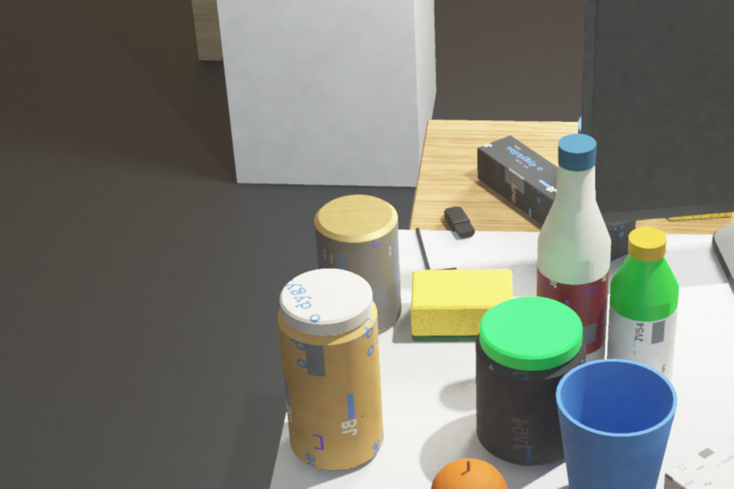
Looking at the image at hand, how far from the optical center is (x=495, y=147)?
1.598 m

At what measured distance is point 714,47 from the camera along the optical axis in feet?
4.266

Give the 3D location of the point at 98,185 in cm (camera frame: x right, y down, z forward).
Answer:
(-50.5, -11.1, 291.7)

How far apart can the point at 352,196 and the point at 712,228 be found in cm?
37.7

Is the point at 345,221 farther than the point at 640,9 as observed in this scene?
Yes

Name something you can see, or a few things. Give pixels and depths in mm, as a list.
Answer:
- hex key (424, 253): 1508 mm
- plug (459, 221): 1538 mm

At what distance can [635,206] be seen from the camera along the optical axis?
1.384 meters

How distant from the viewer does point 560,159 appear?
1.225 m

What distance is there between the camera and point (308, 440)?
1247 millimetres

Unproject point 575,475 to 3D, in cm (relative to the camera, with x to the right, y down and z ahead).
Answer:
(15.8, 17.5, 117.8)

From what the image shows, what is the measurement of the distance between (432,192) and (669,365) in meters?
0.396

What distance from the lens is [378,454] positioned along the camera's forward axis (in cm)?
127.8

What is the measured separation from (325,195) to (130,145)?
17.30 inches

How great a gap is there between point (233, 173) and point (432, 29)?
0.481 m

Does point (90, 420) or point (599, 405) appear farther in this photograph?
point (90, 420)

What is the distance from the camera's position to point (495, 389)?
1220mm

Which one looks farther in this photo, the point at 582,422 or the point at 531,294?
the point at 531,294

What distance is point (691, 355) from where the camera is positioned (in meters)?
1.365
